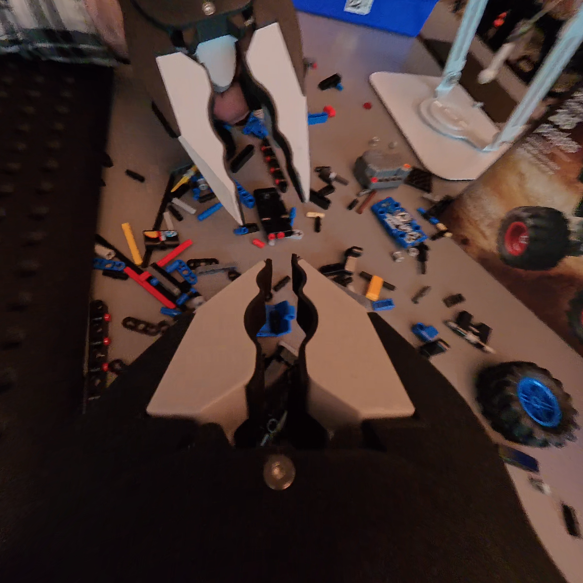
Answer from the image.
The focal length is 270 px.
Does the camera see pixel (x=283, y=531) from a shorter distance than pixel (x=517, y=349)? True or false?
True

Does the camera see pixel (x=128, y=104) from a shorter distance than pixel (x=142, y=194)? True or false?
False

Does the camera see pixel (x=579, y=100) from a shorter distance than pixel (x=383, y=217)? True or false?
True

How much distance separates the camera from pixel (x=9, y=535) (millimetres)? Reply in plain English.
From where the picture was taken, pixel (x=9, y=535) is about 109 millimeters away.

